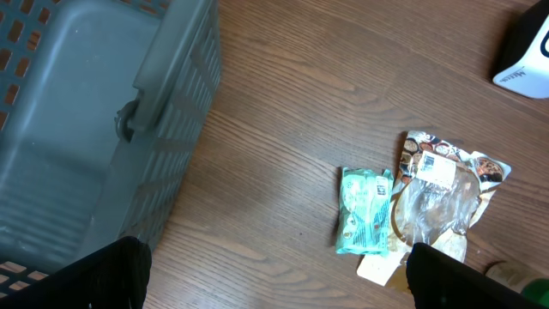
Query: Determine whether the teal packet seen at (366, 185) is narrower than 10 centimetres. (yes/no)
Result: yes
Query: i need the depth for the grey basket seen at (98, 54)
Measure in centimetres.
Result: 38.1
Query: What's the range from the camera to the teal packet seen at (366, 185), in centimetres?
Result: 38.9
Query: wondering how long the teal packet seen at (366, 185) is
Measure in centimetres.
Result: 11.5
